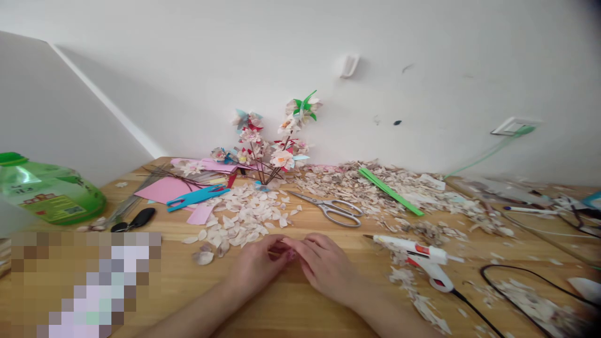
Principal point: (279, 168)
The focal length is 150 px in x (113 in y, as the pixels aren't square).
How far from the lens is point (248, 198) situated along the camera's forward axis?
43.0cm

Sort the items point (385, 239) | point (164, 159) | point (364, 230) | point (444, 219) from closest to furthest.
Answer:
point (385, 239) < point (364, 230) < point (444, 219) < point (164, 159)

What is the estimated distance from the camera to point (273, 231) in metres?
0.337

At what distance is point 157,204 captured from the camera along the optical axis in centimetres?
38.9

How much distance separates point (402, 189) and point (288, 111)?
519 mm

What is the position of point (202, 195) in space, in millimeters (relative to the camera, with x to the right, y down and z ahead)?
(-209, 98, 406)

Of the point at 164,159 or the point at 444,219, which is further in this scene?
the point at 164,159

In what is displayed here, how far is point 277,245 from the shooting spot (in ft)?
0.889

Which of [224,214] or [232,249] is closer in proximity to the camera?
[232,249]

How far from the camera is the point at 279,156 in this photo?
0.427m

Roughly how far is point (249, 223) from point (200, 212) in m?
0.128

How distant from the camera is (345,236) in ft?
1.130

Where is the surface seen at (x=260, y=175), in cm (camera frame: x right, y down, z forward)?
(-5.7, 2.8, 46.8)

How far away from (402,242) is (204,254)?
370 mm

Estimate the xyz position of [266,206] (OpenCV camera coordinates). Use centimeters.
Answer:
(-3.3, 13.5, 40.2)

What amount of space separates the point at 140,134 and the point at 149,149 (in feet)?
0.247

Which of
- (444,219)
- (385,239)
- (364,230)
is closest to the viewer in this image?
(385,239)

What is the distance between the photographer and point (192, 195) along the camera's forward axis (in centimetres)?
40.4

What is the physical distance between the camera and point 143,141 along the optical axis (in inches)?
22.57

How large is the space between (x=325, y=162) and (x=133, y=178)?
68.0cm

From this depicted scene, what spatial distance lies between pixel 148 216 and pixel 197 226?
0.121 meters

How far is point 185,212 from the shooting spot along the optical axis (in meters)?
0.369
